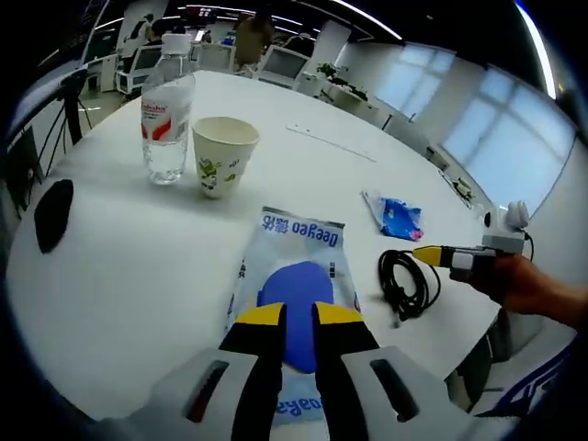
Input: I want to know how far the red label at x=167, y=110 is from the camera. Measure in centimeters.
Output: 13.1 centimeters
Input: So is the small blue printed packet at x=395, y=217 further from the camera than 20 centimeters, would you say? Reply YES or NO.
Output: YES
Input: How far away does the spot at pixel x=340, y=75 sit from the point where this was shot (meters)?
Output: 4.887 meters
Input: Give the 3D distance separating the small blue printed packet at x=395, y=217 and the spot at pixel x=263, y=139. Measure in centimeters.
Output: 30.2 centimeters
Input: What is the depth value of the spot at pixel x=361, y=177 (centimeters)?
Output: 42.1 centimeters
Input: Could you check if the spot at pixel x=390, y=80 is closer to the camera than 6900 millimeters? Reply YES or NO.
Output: YES
